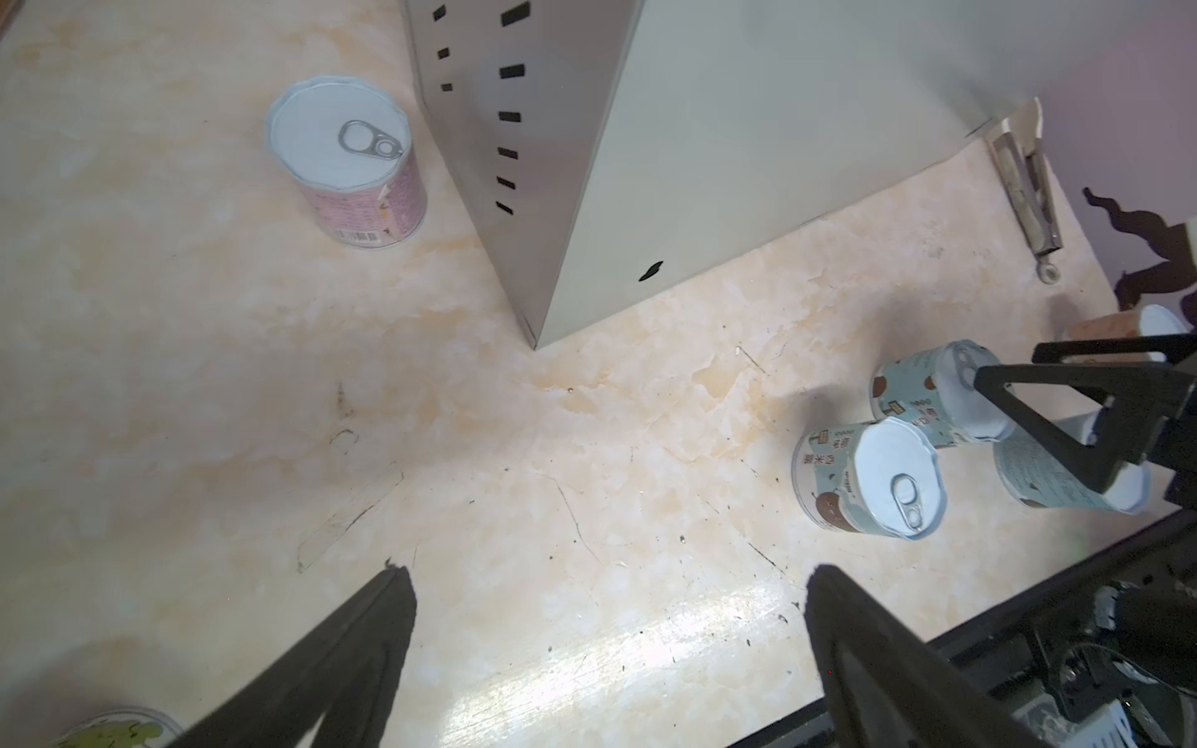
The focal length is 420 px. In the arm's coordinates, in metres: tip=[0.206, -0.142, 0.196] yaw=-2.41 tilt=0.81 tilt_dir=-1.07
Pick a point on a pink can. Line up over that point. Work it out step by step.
Pink can: at (338, 133)
Where the gripper would land: (532, 538)
Error right in the image ≈ -0.125 m
Error up in the image ≈ 0.211 m
Image right, in the arm's axes = (cos(yaw), sin(yaw)) = (cos(-2.41), sin(-2.41)) = (-0.744, -0.668)
Image up, in the arm's axes = (-sin(yaw), cos(yaw)) = (0.668, -0.744)
Move = error right * image right + error up * image up = -0.125 * (-0.744, -0.668) + 0.211 * (0.668, -0.744) = (0.234, -0.073) m
Goal = tip + move = (0.206, -0.142) + (0.234, -0.073) = (0.440, -0.215) m
Length of the move = sqrt(0.234^2 + (-0.073)^2) = 0.245 m
Already lined up (within 0.02 m)? 0.245 >= 0.02, so no
